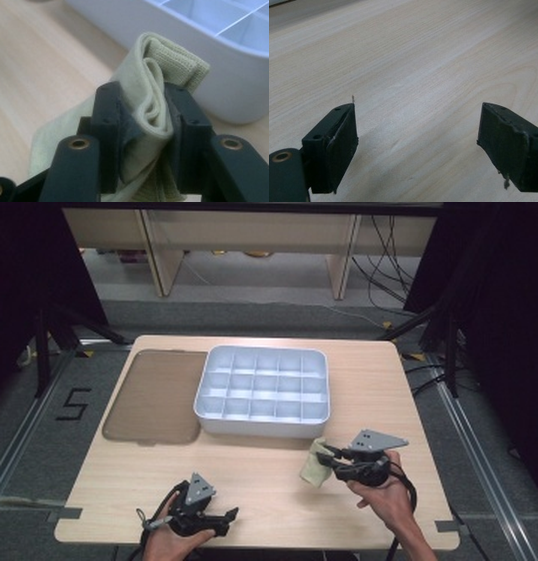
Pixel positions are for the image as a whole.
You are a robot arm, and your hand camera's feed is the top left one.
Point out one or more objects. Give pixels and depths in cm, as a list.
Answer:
- folded pale yellow cloth (149, 97): 8.6 cm

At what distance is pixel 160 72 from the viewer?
0.10 m

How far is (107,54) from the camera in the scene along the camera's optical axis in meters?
0.27

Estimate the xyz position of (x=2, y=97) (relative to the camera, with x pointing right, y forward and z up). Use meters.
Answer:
(-0.127, 0.238, 0.003)

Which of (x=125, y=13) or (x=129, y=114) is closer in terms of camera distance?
(x=129, y=114)

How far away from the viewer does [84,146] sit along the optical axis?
0.07 metres

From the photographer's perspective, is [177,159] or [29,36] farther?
[29,36]

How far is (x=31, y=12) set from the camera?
1.073 feet

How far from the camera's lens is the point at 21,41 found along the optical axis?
0.951 feet

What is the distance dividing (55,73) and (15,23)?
0.12 metres

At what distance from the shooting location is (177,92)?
0.09 m

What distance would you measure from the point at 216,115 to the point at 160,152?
141 millimetres

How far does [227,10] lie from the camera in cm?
23.7

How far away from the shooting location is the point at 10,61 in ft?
0.88

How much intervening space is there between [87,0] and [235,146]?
243 mm

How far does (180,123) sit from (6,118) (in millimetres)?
197

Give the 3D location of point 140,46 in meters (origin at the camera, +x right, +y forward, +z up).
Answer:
(0.002, 0.097, 0.021)

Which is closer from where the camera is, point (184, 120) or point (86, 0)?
point (184, 120)
